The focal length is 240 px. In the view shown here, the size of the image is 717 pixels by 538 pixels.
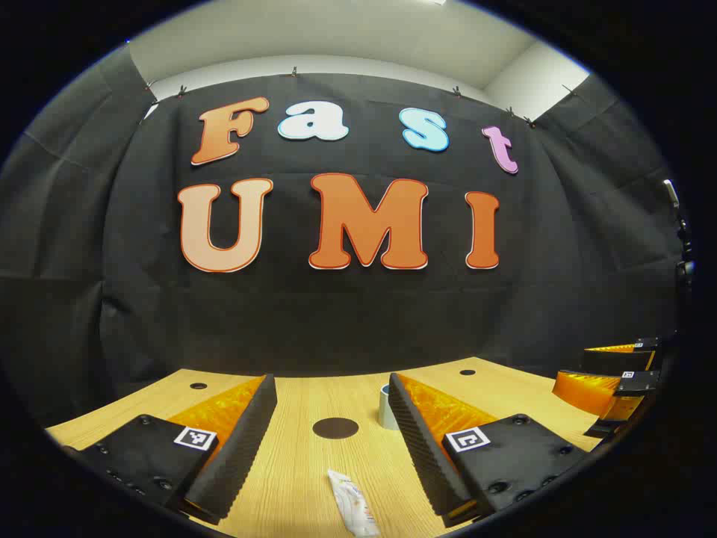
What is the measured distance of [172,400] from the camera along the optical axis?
0.351m

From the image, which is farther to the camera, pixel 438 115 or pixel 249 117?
pixel 438 115

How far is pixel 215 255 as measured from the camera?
1.926ft

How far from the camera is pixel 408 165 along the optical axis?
2.263 feet

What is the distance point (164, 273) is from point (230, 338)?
1.035ft

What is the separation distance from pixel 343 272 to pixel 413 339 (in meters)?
0.326

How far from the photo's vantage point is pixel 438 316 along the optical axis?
2.369 feet

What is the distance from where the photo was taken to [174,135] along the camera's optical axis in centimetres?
52.5

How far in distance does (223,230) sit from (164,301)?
329 millimetres

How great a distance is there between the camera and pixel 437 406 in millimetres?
93

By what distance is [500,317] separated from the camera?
76.5 centimetres

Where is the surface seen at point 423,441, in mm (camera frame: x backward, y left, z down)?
(-69, -28, 77)

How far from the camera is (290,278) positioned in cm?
64.2

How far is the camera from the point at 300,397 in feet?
1.641

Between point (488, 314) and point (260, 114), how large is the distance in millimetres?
1112

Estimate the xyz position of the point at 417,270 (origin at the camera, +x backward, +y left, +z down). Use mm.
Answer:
(-707, -180, 3)

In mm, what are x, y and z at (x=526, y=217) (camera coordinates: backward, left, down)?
(-783, -693, -241)

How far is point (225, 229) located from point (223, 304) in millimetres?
249

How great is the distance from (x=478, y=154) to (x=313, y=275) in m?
0.795
